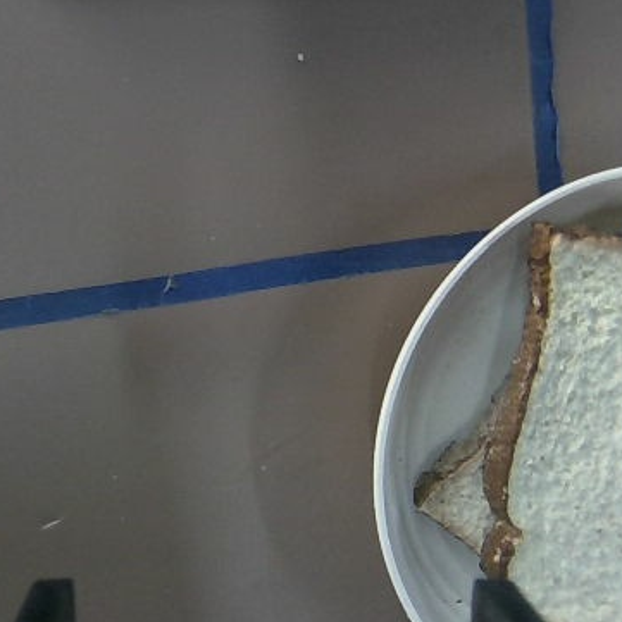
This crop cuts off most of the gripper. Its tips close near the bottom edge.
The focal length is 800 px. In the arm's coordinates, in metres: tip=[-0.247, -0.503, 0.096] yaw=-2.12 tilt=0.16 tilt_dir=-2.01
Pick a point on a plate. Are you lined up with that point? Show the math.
Plate: pixel (464, 340)
Where the gripper would land: (189, 461)
Error right in the picture ~ 0.098 m
Error up in the picture ~ 0.039 m
Picture right, in the arm's axes = (cos(yaw), sin(yaw)) = (cos(-2.12), sin(-2.12)) = (-0.522, -0.853)
Picture up, in the arm's axes = (-sin(yaw), cos(yaw)) = (0.853, -0.522)
Move = error right * picture right + error up * picture up = 0.098 * (-0.522, -0.853) + 0.039 * (0.853, -0.522) = (-0.018, -0.104) m
Goal = tip + move = (-0.247, -0.503) + (-0.018, -0.104) = (-0.265, -0.607) m
Length of the move = sqrt((-0.018)**2 + (-0.104)**2) = 0.106 m
Lined up (within 0.02 m)? 0.106 >= 0.02, so no
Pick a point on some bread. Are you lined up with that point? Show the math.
Bread: pixel (621, 460)
Where the gripper would land: (189, 461)
Error right in the picture ~ 0.134 m
Error up in the picture ~ 0.003 m
Picture right, in the arm's axes = (cos(yaw), sin(yaw)) = (cos(-2.12), sin(-2.12)) = (-0.522, -0.853)
Picture up, in the arm's axes = (-sin(yaw), cos(yaw)) = (0.853, -0.522)
Move = error right * picture right + error up * picture up = 0.134 * (-0.522, -0.853) + 0.003 * (0.853, -0.522) = (-0.067, -0.116) m
Goal = tip + move = (-0.247, -0.503) + (-0.067, -0.116) = (-0.314, -0.619) m
Length of the move = sqrt((-0.067)**2 + (-0.116)**2) = 0.134 m
Lined up (within 0.02 m)? 0.134 >= 0.02, so no
